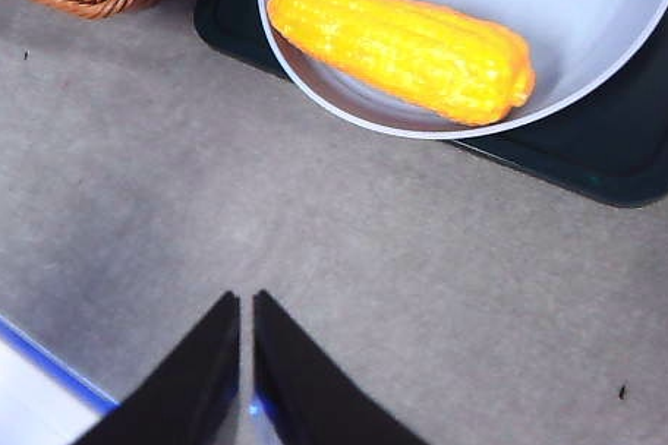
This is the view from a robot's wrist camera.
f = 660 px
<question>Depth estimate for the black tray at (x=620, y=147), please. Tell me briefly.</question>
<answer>Along the camera's viewing axis, the black tray at (x=620, y=147) is 11.5 inches out.</answer>
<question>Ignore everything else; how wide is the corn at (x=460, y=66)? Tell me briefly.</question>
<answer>The estimated width of the corn at (x=460, y=66) is 1.7 inches.</answer>
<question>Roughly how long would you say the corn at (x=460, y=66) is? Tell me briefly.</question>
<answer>From one end to the other, the corn at (x=460, y=66) is roughly 5.2 inches.</answer>
